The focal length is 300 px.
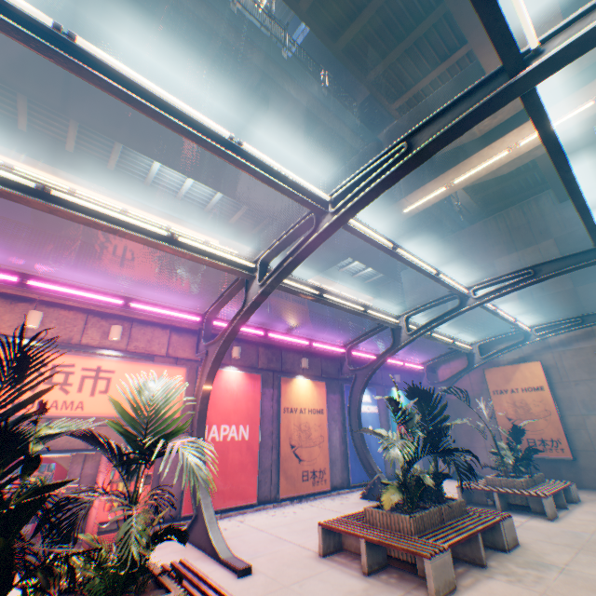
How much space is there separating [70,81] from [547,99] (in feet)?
54.5

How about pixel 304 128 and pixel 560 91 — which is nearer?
pixel 560 91

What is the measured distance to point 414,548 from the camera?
5105 millimetres

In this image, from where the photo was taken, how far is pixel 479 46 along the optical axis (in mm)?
9695

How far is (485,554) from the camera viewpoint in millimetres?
6430

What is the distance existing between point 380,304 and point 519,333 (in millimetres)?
13917

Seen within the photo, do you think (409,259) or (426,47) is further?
(426,47)

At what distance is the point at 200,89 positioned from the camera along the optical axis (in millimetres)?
12453

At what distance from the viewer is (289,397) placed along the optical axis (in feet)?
41.0

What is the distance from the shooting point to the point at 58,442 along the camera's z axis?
24.9ft

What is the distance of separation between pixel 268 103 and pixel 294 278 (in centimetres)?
900

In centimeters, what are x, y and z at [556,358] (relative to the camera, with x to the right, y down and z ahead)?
(1308, 304, 1509)

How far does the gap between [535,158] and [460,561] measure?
633 inches

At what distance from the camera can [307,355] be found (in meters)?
14.1

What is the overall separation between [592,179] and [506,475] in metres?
15.0

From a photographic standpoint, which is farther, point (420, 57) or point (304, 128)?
point (304, 128)

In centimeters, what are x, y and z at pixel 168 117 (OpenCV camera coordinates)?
(-193, -267, 442)

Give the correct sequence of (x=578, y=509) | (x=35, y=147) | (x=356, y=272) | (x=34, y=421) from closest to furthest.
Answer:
(x=34, y=421) < (x=578, y=509) < (x=35, y=147) < (x=356, y=272)

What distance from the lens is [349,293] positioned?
2736cm

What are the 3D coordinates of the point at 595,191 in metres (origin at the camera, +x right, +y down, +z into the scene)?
(15.54, -5.57, 15.56)

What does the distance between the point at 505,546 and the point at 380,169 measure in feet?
27.8

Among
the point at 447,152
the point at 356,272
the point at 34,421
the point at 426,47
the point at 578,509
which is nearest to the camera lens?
the point at 34,421

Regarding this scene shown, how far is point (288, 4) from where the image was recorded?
32.2 feet
